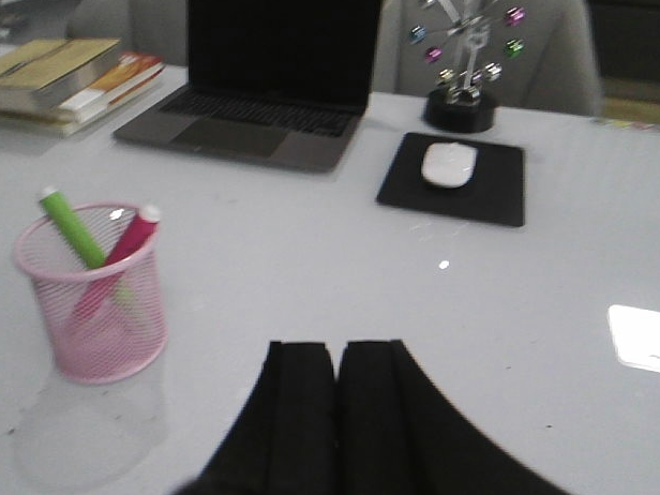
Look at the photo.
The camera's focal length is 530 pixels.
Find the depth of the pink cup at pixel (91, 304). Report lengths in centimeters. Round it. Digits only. 34
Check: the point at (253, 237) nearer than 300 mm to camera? no
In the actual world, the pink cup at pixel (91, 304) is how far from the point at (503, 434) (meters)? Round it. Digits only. 0.29
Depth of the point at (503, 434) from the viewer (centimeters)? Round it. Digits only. 36
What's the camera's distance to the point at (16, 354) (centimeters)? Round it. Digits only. 40
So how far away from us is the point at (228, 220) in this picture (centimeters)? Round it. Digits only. 56
